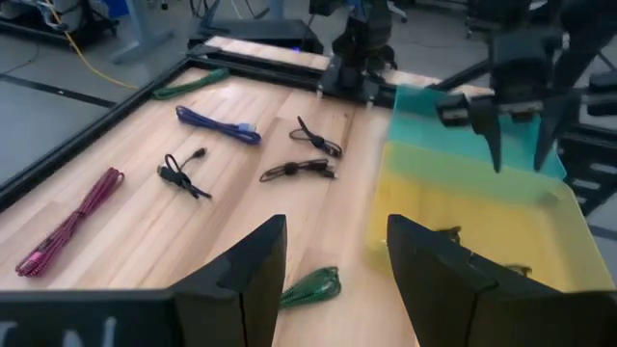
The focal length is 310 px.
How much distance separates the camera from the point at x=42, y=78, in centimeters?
233.0 centimeters

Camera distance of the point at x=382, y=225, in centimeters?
42.9 centimeters

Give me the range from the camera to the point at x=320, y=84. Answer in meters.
0.659 meters

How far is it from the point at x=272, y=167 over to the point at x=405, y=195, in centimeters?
21.1 centimeters

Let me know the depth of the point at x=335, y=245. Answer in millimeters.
402 millimeters

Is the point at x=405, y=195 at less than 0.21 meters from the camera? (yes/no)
no

